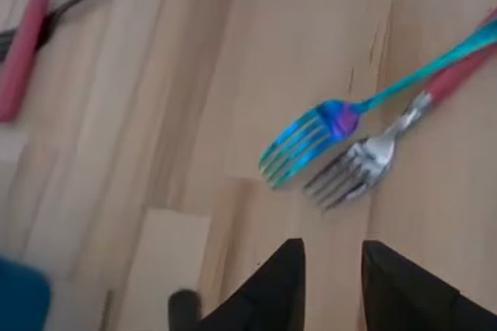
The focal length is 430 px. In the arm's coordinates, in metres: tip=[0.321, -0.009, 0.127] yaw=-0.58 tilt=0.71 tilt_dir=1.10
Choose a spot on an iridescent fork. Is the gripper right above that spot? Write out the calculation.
Iridescent fork: at (401, 87)
Going straight down, the gripper lands at: (347, 308)
Error right in the picture: about 0.037 m
Error up in the picture: about 0.126 m
Picture right, in the arm's axes = (cos(yaw), sin(yaw)) = (cos(-0.58), sin(-0.58)) = (0.836, -0.548)
Picture up, in the arm's axes = (-sin(yaw), cos(yaw)) = (0.548, 0.836)
Move = error right * picture right + error up * picture up = 0.037 * (0.836, -0.548) + 0.126 * (0.548, 0.836) = (0.100, 0.085) m
Target = tip + move = (0.321, -0.009) + (0.100, 0.085) = (0.421, 0.076) m
Distance to move = sqrt(0.100^2 + 0.085^2) = 0.131 m
Lined up (within 0.02 m)? 0.131 >= 0.02, so no
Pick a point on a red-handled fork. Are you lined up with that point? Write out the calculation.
Red-handled fork: at (401, 127)
Going straight down, the gripper lands at: (347, 308)
Error right in the picture: about 0.036 m
Error up in the picture: about 0.104 m
Picture right, in the arm's axes = (cos(yaw), sin(yaw)) = (cos(-0.58), sin(-0.58)) = (0.836, -0.548)
Picture up, in the arm's axes = (-sin(yaw), cos(yaw)) = (0.548, 0.836)
Move = error right * picture right + error up * picture up = 0.036 * (0.836, -0.548) + 0.104 * (0.548, 0.836) = (0.087, 0.067) m
Target = tip + move = (0.321, -0.009) + (0.087, 0.067) = (0.408, 0.058) m
Distance to move = sqrt(0.087^2 + 0.067^2) = 0.110 m
Lined up (within 0.02 m)? 0.110 >= 0.02, so no
